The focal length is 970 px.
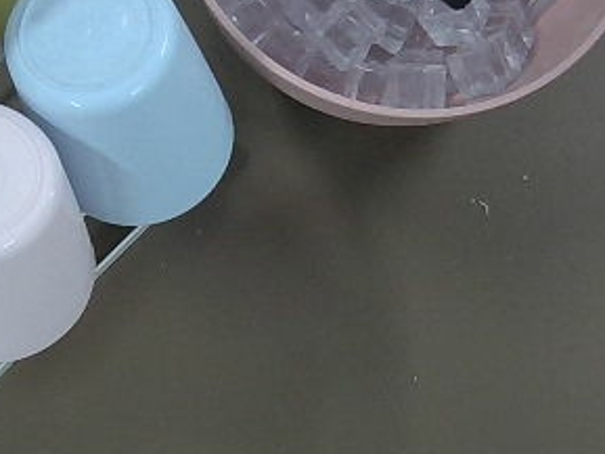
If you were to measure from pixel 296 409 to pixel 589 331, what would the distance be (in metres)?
0.148

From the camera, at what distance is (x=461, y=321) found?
0.470 m

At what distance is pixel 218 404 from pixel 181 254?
0.073m

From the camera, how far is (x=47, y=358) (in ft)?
1.460

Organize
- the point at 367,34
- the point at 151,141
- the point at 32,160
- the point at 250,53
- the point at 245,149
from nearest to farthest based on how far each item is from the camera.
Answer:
the point at 32,160, the point at 151,141, the point at 250,53, the point at 367,34, the point at 245,149

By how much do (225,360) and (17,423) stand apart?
9.9 centimetres

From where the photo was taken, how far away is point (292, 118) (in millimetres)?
480

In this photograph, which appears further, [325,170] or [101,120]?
[325,170]

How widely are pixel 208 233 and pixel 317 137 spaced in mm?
72

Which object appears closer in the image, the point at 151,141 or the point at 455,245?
the point at 151,141

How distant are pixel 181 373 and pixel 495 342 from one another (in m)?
0.151

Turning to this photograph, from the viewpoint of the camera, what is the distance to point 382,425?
1.497ft

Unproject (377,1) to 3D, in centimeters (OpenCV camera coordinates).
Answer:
(3.4, -10.1, 44.1)

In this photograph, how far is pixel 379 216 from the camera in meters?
0.476

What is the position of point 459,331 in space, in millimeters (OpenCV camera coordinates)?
(75, 50, 469)

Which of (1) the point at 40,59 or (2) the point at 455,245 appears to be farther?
(2) the point at 455,245

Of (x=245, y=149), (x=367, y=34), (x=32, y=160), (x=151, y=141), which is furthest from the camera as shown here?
(x=245, y=149)

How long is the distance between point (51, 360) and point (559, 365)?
24.2 cm

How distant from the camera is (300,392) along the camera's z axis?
455 millimetres

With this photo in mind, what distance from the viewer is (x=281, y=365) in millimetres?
457

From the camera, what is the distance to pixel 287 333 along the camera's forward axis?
1.508ft

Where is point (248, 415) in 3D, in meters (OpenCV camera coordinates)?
(-0.025, 0.088, 0.450)

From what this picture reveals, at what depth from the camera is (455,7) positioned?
422 mm
